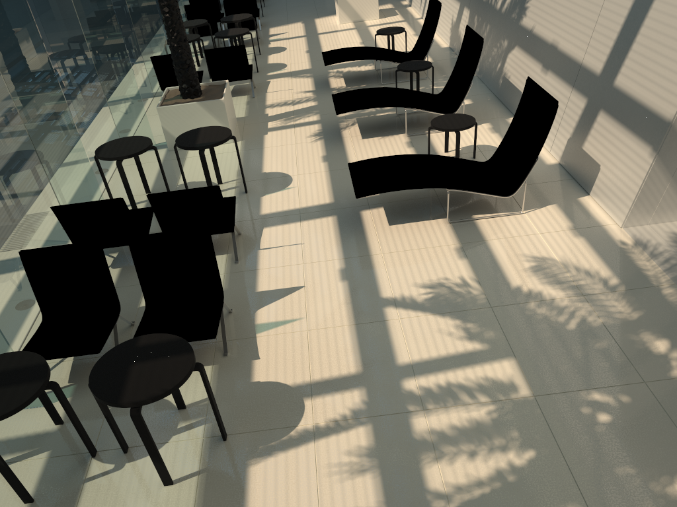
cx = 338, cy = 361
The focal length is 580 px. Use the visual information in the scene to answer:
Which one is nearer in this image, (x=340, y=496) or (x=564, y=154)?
(x=340, y=496)

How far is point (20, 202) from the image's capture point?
5.66 meters

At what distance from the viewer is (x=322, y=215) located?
674 cm

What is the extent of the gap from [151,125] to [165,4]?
7.51 ft

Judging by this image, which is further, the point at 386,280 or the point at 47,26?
the point at 47,26

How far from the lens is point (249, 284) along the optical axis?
5770 mm

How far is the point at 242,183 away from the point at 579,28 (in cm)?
449

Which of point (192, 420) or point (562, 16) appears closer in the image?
point (192, 420)

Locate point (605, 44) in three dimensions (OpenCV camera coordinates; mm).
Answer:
(2911, -3445, 6274)

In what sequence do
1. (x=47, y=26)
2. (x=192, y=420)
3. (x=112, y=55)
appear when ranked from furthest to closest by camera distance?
1. (x=112, y=55)
2. (x=47, y=26)
3. (x=192, y=420)

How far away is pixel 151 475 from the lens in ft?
13.3

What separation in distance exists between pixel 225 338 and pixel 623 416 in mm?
3174

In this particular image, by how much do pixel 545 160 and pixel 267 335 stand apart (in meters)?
4.52

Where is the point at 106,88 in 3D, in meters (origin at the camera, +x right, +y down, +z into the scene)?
(-3.37, -3.96, 8.37)

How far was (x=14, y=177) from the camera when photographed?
562 centimetres

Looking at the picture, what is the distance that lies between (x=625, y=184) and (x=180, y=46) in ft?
20.7

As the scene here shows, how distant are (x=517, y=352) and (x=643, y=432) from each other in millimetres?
1104

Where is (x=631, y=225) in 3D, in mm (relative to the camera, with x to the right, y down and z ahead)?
(2987, -1379, 5871)

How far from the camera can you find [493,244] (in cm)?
589

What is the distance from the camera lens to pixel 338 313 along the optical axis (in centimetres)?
526

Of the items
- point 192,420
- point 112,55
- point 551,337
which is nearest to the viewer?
point 192,420

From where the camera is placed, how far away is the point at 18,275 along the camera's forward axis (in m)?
5.46

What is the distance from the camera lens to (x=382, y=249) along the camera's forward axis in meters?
6.04
